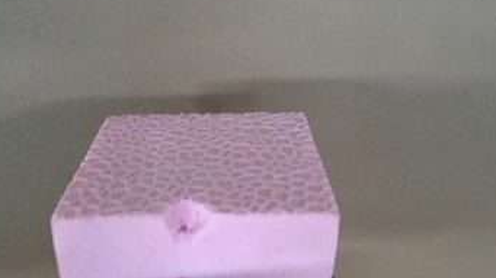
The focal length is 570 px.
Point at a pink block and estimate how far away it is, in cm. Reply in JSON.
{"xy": [195, 223], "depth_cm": 11.6}
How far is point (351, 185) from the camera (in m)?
0.23
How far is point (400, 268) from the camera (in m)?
0.24
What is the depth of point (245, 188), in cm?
12.5
